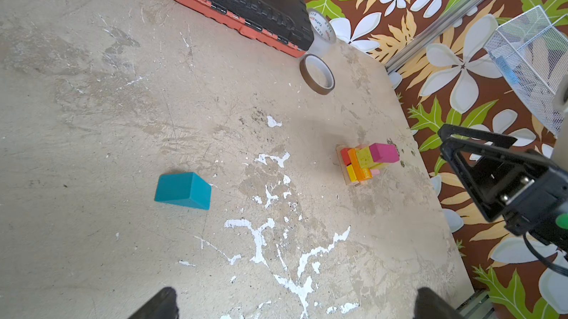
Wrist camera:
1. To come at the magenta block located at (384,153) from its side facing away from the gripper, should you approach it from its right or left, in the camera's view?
Right.
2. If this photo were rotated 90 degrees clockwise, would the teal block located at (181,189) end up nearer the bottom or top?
Top.
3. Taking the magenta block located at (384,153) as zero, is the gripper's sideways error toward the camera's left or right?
Left.
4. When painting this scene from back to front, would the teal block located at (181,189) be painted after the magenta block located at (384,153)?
Yes.
